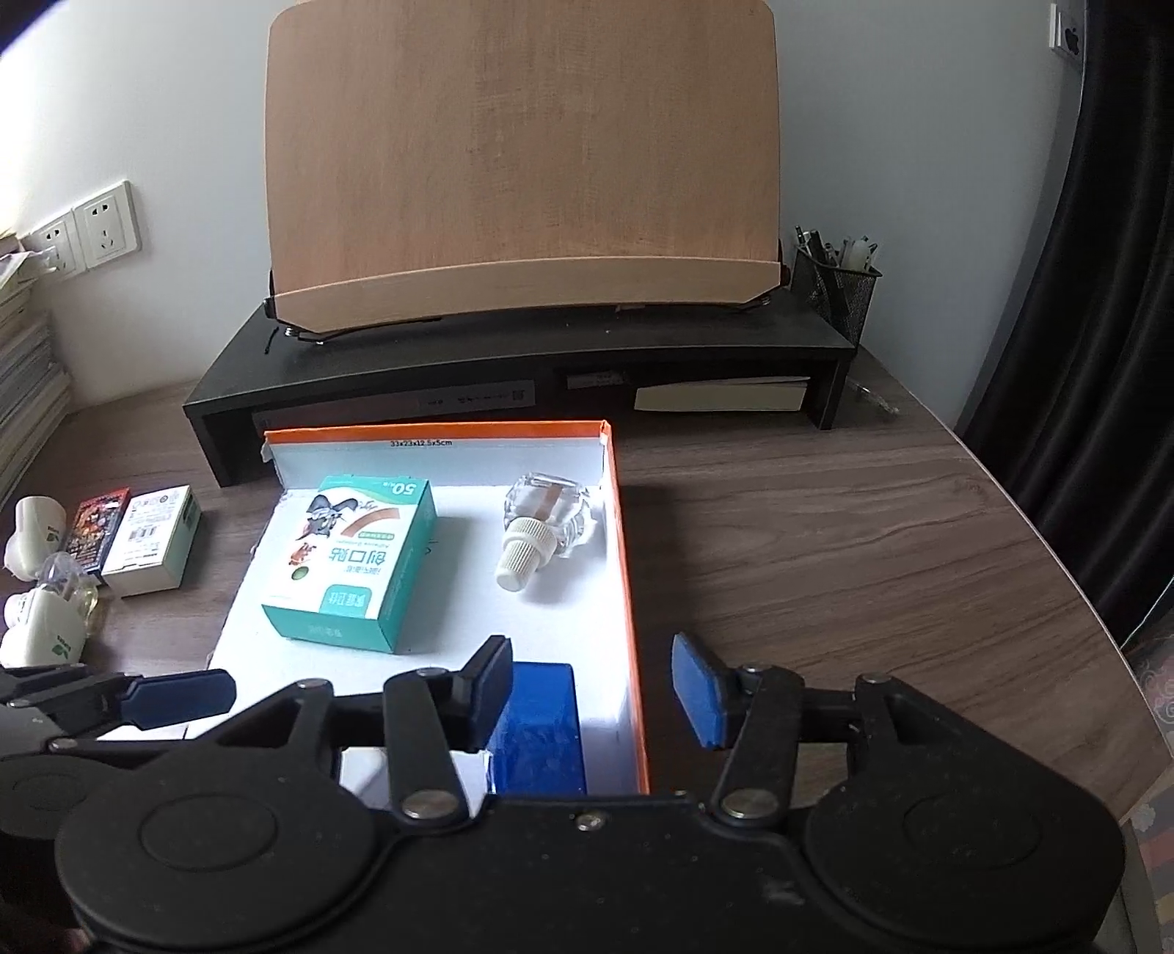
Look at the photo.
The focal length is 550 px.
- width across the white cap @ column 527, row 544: 2.3 centimetres
